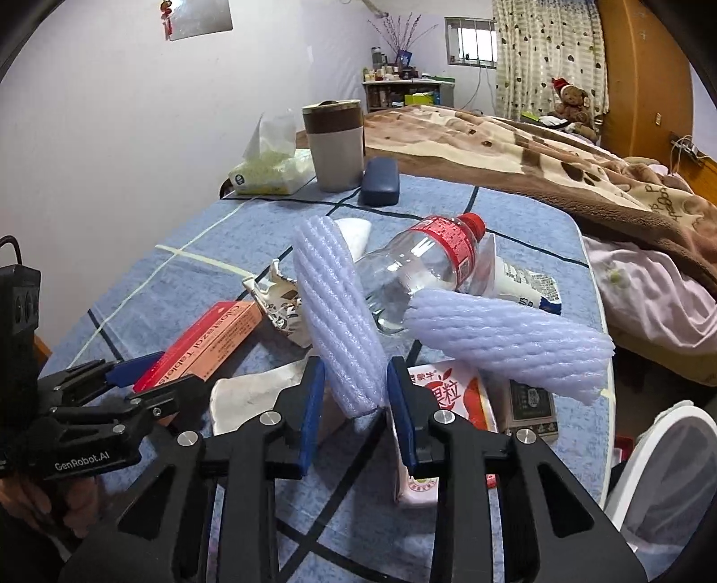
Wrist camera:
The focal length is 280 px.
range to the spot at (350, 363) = 12 centimeters.
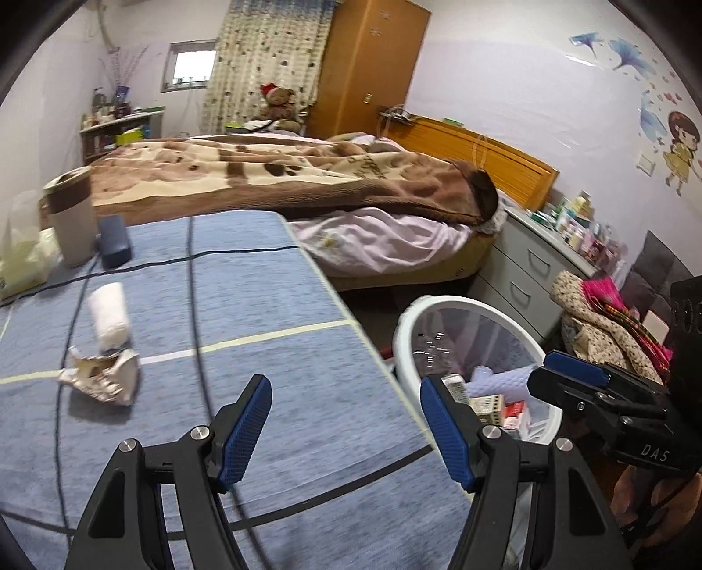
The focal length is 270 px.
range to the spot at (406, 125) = 167 centimeters.
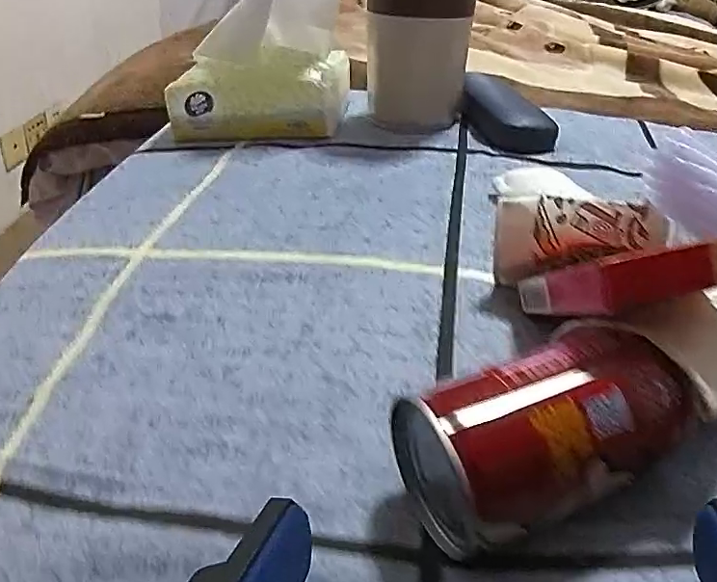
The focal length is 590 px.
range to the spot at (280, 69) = 43 centimeters.
